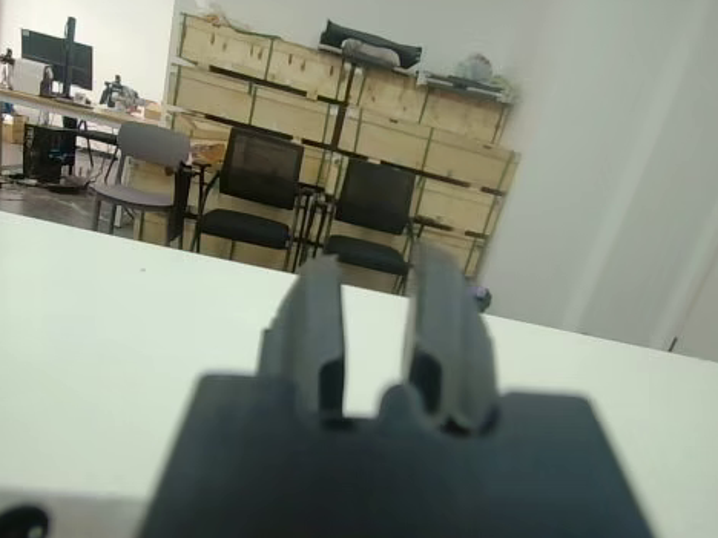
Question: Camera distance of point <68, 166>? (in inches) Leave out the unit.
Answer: 144.6

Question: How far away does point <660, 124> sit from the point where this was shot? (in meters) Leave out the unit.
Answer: 2.211

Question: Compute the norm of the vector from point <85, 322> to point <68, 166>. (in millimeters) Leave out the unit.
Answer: 3979

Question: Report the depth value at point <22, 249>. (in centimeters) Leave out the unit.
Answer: 50.7

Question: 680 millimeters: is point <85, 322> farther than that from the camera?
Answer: no

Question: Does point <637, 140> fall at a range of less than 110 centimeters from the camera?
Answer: no

